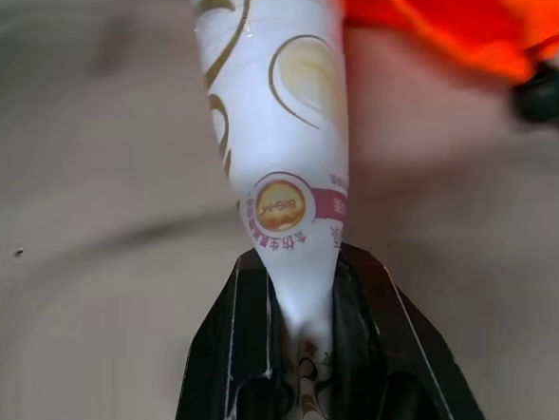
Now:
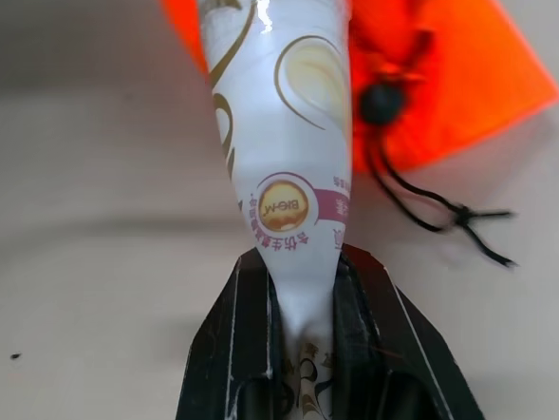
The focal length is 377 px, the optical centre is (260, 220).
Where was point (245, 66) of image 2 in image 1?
moved
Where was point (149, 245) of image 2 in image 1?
[112, 141]
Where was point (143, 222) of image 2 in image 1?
[104, 124]
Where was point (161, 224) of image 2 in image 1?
[120, 120]
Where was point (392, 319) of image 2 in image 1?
on the gripper
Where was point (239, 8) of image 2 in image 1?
moved
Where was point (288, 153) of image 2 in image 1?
moved
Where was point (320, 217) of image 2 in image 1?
moved
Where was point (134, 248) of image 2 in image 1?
[99, 148]
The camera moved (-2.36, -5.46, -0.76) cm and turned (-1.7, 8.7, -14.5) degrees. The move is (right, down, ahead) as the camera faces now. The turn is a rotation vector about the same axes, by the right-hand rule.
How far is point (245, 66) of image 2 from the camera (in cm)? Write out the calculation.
In image 1: it moved, so can't triangulate
Estimated depth: about 6.8 cm
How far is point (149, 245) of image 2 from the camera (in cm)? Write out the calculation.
In image 1: (112, 141)
Lens distortion: small
Without the rotation = (112, 141) rotated by (1.7, -8.7, 14.5) degrees = (69, 78)
Parallax in y = 78 - 245 = -167 px
Pixels from centre = 78 - 220 = -142 px
Depth = (focal length * move down - pixels from centre * move ahead) / parallax = (377 * (-5.46) - (-142) * (-0.76)) / (-167) = (-2058.42 - 107.92) / (-167) = -2166.34 / (-167) = 13.0 cm
